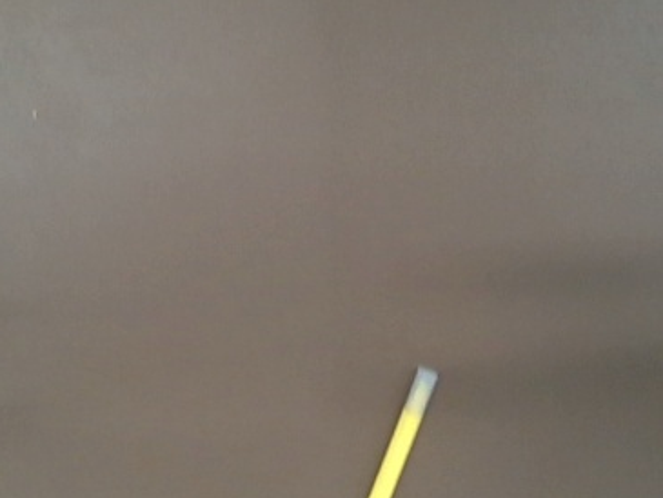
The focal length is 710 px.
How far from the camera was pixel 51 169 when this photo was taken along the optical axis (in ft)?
1.718

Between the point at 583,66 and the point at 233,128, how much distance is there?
9.85 inches

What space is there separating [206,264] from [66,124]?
0.148 meters

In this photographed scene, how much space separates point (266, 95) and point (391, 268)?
157 mm

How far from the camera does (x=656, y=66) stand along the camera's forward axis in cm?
51.9

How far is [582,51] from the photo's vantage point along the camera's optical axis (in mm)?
517

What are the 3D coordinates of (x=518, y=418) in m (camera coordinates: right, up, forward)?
(0.145, -0.133, 0.555)

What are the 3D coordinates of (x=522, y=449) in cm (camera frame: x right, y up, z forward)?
(14.9, -15.9, 55.8)

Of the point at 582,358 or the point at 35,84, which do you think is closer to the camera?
the point at 35,84

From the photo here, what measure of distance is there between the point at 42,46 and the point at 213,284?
21.6cm

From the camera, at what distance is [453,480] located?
0.562 metres

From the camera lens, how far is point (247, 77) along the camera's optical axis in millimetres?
516

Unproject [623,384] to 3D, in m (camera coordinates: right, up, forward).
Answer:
(0.222, -0.104, 0.552)

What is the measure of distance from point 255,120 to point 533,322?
257 millimetres

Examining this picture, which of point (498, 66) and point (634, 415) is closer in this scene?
point (498, 66)

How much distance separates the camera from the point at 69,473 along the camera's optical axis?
0.558m

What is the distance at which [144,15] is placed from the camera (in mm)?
509

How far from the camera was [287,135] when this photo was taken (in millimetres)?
522

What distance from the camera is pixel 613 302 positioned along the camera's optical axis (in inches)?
21.36

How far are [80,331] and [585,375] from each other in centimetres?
39.4
